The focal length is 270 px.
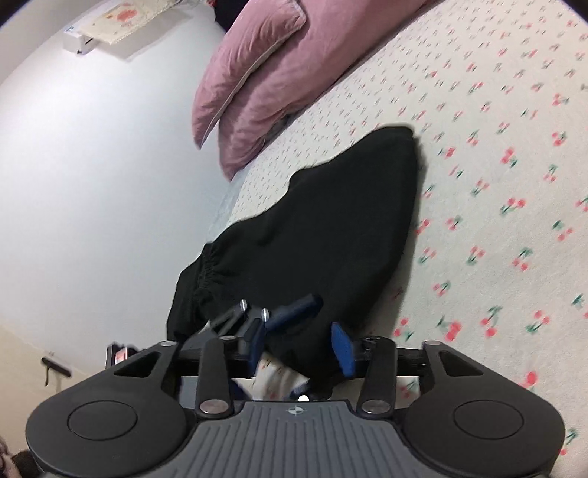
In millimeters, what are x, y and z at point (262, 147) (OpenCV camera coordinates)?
(-111, -322, 943)

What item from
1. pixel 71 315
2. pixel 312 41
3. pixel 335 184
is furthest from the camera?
pixel 71 315

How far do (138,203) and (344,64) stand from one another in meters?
1.329

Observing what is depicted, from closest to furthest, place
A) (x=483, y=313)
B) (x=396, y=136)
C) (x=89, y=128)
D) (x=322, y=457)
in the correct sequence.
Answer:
(x=322, y=457) < (x=483, y=313) < (x=396, y=136) < (x=89, y=128)

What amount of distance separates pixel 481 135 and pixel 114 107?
195.9 centimetres

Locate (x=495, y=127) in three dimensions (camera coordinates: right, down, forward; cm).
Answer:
(17.0, -9.9, 17.8)

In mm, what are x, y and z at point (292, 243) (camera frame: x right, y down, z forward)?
(-2, 5, 346)

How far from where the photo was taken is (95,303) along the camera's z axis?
119.0 cm

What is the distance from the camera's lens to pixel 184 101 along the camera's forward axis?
1648mm

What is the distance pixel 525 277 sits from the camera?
0.122m

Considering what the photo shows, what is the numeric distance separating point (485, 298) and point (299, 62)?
2.186 feet

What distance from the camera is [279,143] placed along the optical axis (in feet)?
2.492

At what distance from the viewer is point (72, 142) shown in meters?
1.230

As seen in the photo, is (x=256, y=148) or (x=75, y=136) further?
(x=75, y=136)

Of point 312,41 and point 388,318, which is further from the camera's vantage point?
point 312,41

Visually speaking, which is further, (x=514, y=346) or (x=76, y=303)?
(x=76, y=303)

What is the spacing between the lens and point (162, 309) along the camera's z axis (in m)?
1.384

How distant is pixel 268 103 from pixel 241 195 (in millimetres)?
295

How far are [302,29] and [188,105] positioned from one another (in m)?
1.394

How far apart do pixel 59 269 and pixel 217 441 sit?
165.1 centimetres

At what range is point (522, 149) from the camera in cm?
14.9

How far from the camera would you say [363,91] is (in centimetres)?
44.5

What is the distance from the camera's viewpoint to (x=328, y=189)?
0.319 metres
